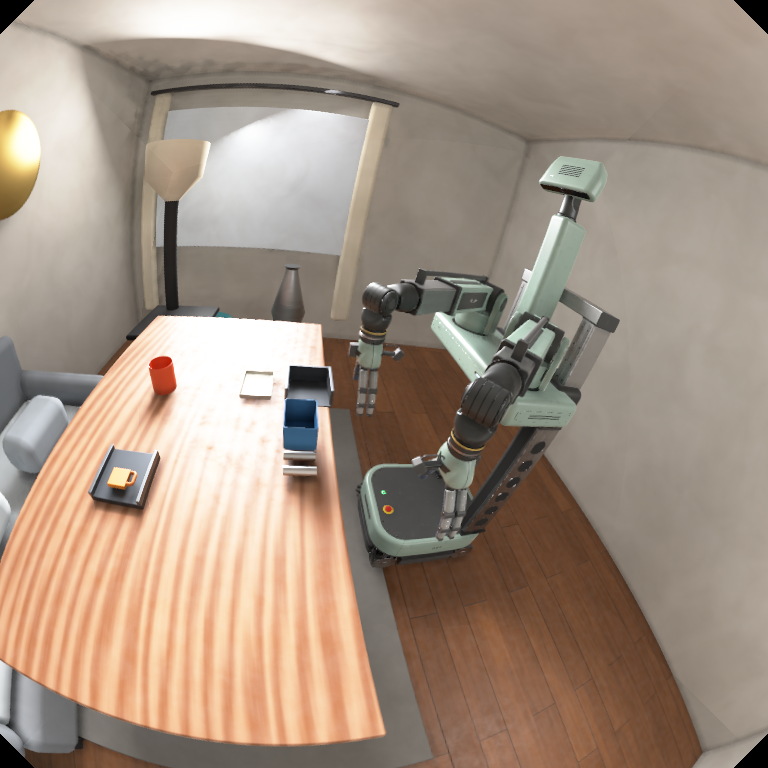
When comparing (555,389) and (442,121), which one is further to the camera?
(442,121)

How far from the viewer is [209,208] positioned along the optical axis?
83.62 inches

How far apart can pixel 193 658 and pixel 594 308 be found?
4.175 ft

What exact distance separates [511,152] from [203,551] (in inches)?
145.83

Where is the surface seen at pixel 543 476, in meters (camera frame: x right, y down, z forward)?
(1.215, 0.705, 2.102)

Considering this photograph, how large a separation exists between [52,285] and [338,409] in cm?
234.2

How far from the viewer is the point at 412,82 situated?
168.8 centimetres

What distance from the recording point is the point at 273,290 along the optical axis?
9.260 feet

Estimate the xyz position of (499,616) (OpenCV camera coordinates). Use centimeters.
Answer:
(56.9, 114.5, 117.0)

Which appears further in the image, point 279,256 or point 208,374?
point 279,256

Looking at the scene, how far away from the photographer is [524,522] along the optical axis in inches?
67.34

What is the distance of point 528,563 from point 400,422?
134.0 centimetres

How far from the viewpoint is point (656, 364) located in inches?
54.77

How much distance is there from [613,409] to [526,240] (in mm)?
1794

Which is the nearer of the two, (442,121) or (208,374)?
(208,374)

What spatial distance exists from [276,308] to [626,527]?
2.728 meters

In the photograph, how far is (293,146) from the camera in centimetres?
200.0

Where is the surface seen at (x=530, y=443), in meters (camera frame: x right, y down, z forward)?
(0.508, 0.206, 0.992)

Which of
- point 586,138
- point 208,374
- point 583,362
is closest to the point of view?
point 583,362

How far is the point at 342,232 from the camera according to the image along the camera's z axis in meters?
2.542

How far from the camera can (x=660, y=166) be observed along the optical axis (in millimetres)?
1107

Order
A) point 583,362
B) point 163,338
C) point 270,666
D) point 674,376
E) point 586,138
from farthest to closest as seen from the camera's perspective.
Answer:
1. point 586,138
2. point 674,376
3. point 163,338
4. point 583,362
5. point 270,666

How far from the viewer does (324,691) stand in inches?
13.72
